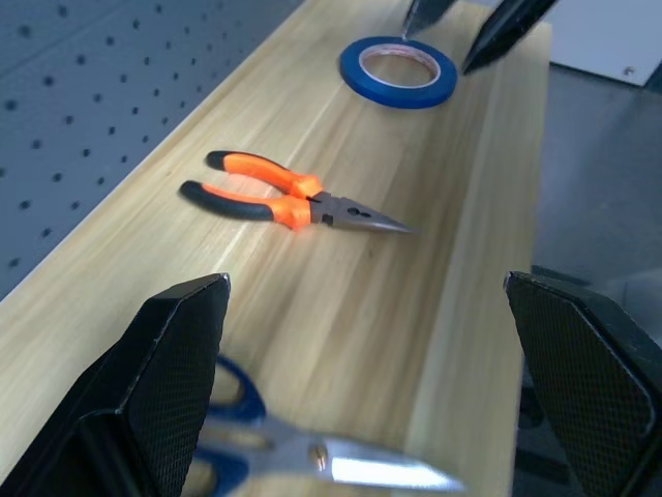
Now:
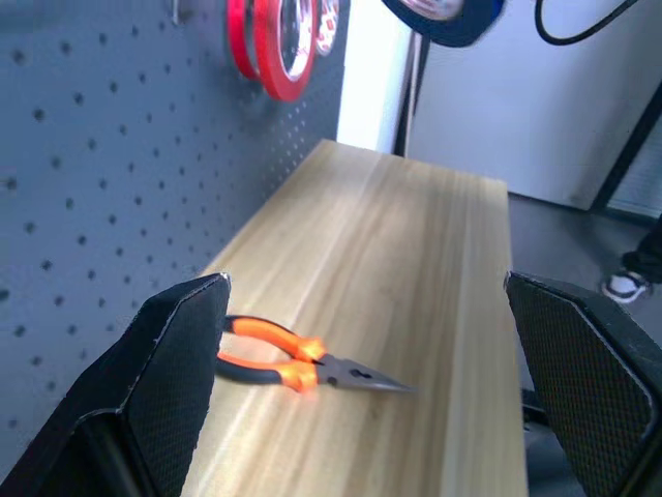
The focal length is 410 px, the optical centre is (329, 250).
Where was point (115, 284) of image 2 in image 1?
[84, 101]
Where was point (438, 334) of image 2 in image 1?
[449, 181]
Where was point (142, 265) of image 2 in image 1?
[115, 85]
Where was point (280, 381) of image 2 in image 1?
[272, 217]
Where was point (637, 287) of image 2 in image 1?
out of view
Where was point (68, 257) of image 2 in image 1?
[13, 53]
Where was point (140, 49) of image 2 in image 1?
out of view
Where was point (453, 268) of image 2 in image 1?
[475, 115]
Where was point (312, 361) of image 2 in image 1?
[307, 198]
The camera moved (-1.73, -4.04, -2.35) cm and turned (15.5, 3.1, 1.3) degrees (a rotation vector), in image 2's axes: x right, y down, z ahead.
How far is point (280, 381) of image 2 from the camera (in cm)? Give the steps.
Match in image 1: (272, 217)
Lens distortion: small
With the camera's turn undone = (272, 217) rotated by (-15.5, -3.1, -1.3) degrees = (249, 331)
Disparity in y = 331 − 381 = -50 px
Pixels from centre = 331 − 250 = 81 px
Depth = (focal length × move down − pixels from centre × move ahead) ÷ disparity = (410 × (-4.04) − 81 × (-2.35)) ÷ (-50) = (-1656.4 − (-190.35)) ÷ (-50) = -1466.05 ÷ (-50) = 29.3 cm
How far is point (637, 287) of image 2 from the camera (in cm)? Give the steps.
Match in image 1: out of view, so can't triangulate
Estimated depth ≈ 136.5 cm
